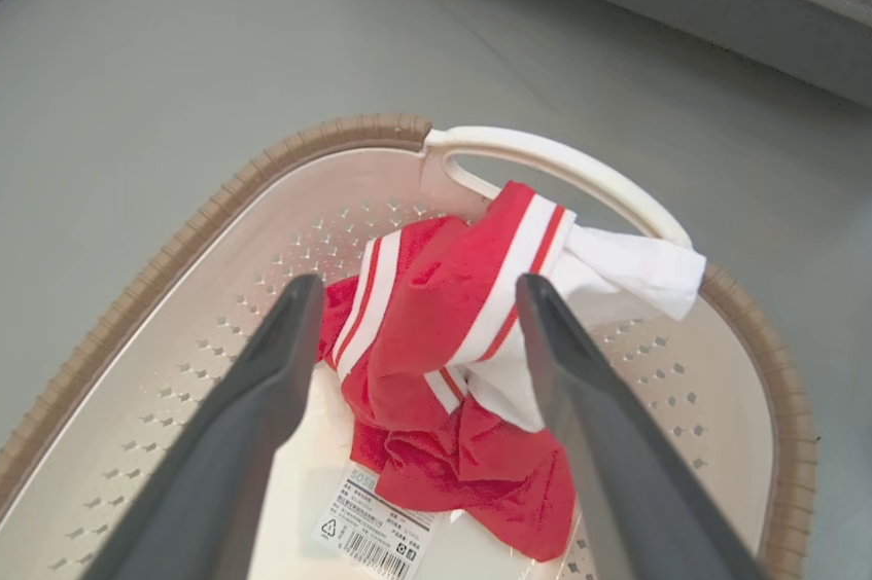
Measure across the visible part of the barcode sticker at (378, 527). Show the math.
Actual span ~ 6.0 cm
Edges: (332, 500), (423, 554)
Span in the image = sqrt((423 - 332)**2 + (554 - 500)**2) = 106 px
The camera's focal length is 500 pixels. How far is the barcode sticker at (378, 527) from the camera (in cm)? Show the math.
Depth = focal length * actual span / span in the image = 500 * 6.0 / 106 = 28.3 cm
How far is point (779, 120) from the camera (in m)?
0.380
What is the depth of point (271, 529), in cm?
28.3
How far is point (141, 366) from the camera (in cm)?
19.5
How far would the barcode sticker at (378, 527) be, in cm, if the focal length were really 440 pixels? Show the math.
Depth = focal length * actual span / span in the image = 440 * 6.0 / 106 = 24.9 cm
